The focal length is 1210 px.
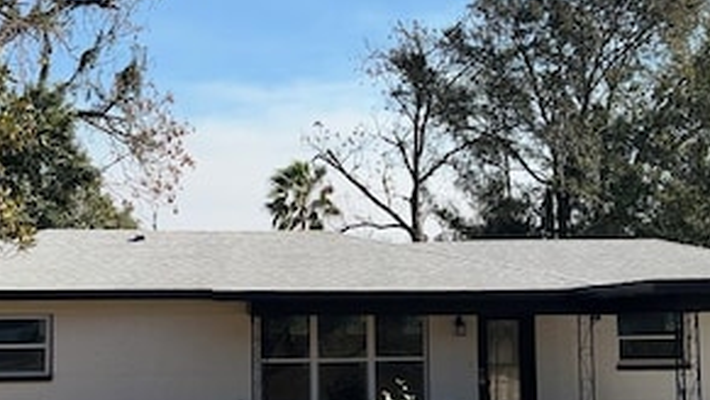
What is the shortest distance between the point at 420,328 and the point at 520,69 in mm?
23645

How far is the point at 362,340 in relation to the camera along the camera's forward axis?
59.7ft

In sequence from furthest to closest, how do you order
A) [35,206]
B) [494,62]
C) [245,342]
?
[494,62] → [35,206] → [245,342]

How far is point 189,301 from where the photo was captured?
1699 centimetres

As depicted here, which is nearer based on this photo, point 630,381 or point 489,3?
point 630,381

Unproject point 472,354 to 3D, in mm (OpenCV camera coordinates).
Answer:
(1756, 2336, 18359)

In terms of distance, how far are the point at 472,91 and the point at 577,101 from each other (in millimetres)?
3435

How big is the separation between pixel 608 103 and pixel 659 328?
21445 mm

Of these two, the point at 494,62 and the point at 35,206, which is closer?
the point at 35,206

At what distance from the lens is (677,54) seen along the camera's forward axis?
126 feet

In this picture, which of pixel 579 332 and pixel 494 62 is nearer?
pixel 579 332

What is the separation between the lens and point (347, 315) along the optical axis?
17.5m

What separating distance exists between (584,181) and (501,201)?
3.31 meters

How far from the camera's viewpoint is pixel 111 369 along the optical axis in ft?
55.9

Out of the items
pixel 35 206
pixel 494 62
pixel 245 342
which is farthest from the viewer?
pixel 494 62

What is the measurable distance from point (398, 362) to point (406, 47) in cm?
2384

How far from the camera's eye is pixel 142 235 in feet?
68.0

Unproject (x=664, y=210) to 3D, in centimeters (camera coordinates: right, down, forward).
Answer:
(887, 32, 3534)

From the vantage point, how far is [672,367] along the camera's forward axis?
19.5 metres

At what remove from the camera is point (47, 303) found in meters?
16.9

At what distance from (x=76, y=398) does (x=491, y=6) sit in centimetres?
2732

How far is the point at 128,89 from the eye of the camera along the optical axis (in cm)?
3047

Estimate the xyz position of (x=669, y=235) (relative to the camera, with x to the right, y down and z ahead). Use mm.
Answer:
(8875, 1006, 34798)
